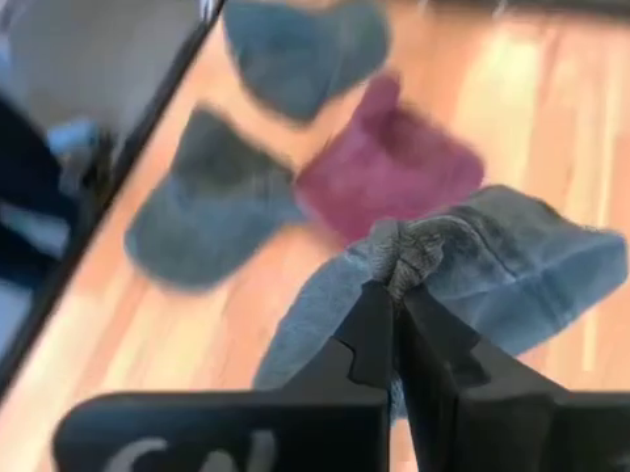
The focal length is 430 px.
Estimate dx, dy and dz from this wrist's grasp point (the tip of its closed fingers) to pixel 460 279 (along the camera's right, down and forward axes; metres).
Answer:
(0.024, -0.006, 0.013)

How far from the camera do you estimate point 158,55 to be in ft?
2.066

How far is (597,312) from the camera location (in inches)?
16.28

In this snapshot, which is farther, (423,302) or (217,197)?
(217,197)

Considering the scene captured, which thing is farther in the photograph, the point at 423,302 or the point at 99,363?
the point at 99,363

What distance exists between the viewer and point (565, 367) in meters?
0.400

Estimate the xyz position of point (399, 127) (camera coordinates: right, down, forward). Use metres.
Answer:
(0.099, -0.125, 0.486)

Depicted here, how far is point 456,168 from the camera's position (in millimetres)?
451

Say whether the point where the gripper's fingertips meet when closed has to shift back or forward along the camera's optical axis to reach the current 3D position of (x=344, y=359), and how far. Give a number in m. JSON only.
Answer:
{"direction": "back", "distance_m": 0.042}

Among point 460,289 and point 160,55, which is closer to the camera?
point 460,289

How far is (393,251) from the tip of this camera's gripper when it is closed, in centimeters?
1.8

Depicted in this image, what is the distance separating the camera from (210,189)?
1.621 feet

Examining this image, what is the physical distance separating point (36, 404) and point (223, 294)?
22.4 cm

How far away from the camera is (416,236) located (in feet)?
0.392

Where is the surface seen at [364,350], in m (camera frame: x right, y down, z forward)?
(0.008, 0.019, 0.068)

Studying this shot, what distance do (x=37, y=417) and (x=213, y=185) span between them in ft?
0.998

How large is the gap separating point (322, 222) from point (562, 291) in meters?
0.343

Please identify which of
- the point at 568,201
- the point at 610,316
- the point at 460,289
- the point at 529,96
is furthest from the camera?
the point at 529,96

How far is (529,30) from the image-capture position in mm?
555

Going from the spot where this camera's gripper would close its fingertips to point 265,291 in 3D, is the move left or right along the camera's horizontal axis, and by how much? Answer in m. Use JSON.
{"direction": "left", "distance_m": 0.071}

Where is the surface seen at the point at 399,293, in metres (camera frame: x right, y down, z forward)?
(0.019, 0.013, 0.096)

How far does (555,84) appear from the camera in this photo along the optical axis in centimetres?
51.8

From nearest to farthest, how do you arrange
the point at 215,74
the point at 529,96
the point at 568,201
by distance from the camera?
the point at 568,201, the point at 529,96, the point at 215,74

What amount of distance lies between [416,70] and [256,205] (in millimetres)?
286

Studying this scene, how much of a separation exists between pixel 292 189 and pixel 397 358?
404 mm

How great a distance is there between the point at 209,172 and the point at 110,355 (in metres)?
0.229

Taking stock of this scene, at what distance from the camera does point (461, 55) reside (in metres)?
0.555
